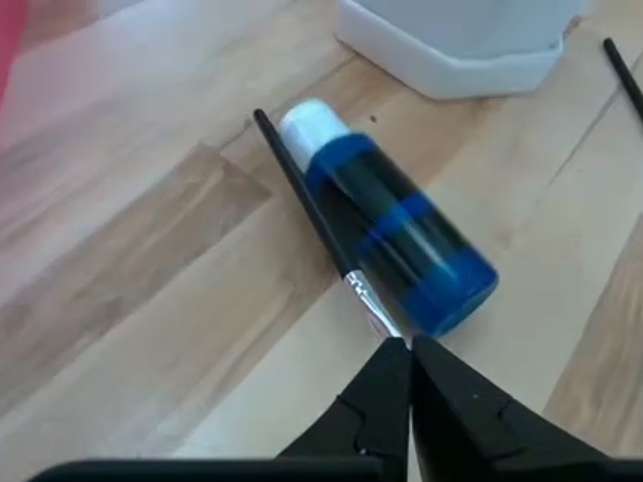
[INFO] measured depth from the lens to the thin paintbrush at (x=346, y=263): 6.7 inches
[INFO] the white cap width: 0.9 inches
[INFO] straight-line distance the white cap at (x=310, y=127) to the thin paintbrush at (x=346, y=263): 2.1 inches
